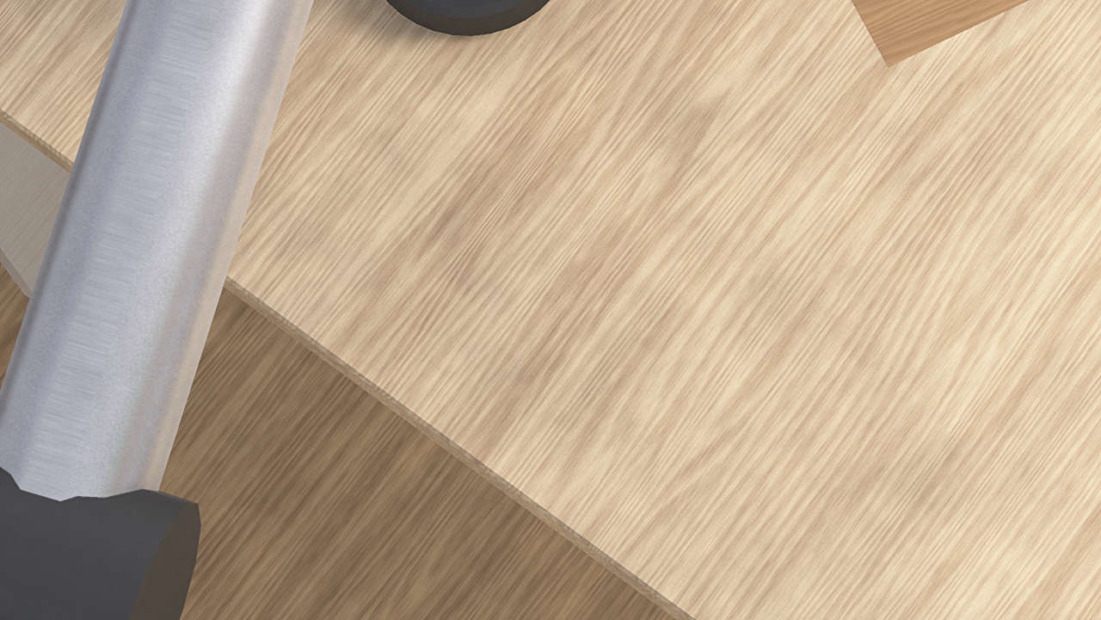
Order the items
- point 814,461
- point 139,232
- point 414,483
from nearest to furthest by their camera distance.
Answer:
point 139,232 → point 814,461 → point 414,483

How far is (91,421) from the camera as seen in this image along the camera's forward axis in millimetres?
1145

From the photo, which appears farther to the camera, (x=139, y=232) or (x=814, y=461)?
(x=814, y=461)

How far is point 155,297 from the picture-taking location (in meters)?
1.154

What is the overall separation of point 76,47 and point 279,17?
1.770 feet

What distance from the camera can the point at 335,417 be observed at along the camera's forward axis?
7.457ft

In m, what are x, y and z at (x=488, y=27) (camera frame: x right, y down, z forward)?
(-0.033, -0.147, 1.673)

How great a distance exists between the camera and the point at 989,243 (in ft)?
5.399

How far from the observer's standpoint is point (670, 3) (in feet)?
5.532

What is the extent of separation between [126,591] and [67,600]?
0.068 ft

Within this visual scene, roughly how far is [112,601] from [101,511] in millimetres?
35

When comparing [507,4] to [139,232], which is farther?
[507,4]

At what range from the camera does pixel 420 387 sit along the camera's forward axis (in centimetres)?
163.7

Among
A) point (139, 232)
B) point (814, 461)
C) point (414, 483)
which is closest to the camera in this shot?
point (139, 232)

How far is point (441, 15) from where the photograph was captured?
1657mm

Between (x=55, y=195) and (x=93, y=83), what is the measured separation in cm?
49.9

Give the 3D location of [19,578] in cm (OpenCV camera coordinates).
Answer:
(-18.7, 9.4, 112.7)

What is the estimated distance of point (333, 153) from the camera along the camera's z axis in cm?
167.2

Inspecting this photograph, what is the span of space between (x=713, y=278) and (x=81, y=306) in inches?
21.92

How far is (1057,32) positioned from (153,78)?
0.659 m

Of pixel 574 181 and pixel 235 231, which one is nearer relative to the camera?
pixel 235 231

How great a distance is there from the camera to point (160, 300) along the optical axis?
115.4 centimetres

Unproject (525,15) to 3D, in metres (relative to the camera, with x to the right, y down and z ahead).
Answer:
(-0.013, -0.154, 1.676)
